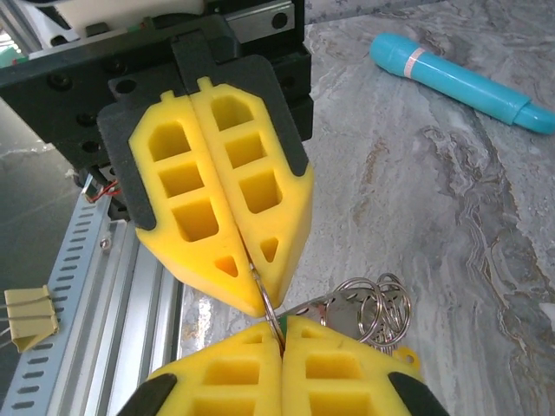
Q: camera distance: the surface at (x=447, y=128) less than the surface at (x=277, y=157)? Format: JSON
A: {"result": false}
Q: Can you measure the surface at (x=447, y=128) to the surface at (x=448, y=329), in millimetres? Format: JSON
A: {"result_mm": 231}
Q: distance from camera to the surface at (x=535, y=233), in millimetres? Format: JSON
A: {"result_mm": 292}
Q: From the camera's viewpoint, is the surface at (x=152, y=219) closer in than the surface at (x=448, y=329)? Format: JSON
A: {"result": true}
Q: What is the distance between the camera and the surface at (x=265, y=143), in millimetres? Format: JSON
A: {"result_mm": 94}
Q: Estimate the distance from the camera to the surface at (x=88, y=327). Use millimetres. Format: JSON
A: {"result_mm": 296}
